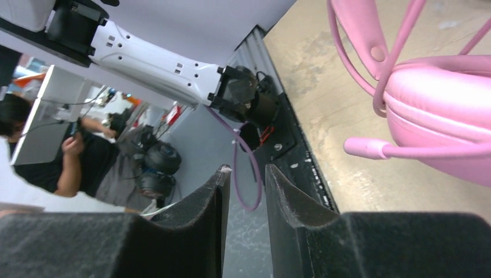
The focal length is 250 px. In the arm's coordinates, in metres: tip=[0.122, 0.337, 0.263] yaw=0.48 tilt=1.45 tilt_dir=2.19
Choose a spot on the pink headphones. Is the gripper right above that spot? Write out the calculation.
Pink headphones: at (421, 115)
Spot straight below the gripper: (403, 222)
Offset right in the picture ≈ 0.086 m
Offset up in the picture ≈ 0.012 m
Picture right, in the arm's axes = (cos(yaw), sin(yaw)) = (cos(0.48), sin(0.48)) = (0.887, 0.462)
Picture up, in the arm's axes = (-sin(yaw), cos(yaw)) = (-0.462, 0.887)
Move = offset right × picture right + offset up × picture up = 0.086 × (0.887, 0.462) + 0.012 × (-0.462, 0.887) = (0.071, 0.050) m
Goal = tip + move = (0.122, 0.337) + (0.071, 0.050) = (0.193, 0.387) m
Distance to move = √(0.071² + 0.050²) = 0.087 m
Lined up (within 0.02 m)? 0.087 ≥ 0.02, so no
